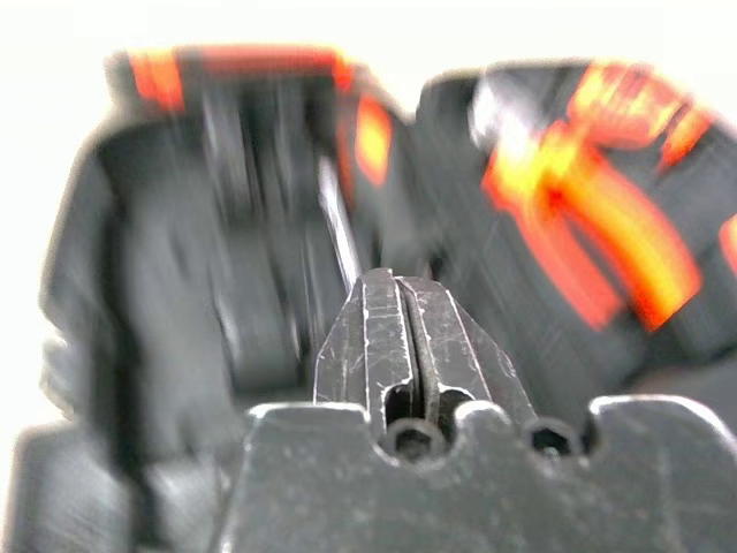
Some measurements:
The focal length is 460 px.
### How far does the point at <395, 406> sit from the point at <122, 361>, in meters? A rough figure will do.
0.14 m

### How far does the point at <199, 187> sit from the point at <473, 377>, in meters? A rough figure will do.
0.18 m

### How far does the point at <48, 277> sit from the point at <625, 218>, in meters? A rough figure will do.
0.25 m

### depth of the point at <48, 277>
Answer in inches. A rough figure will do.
I'd estimate 7 in.

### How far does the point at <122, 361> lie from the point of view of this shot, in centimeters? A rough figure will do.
Estimated at 17 cm.

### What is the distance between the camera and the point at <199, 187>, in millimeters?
213 mm.

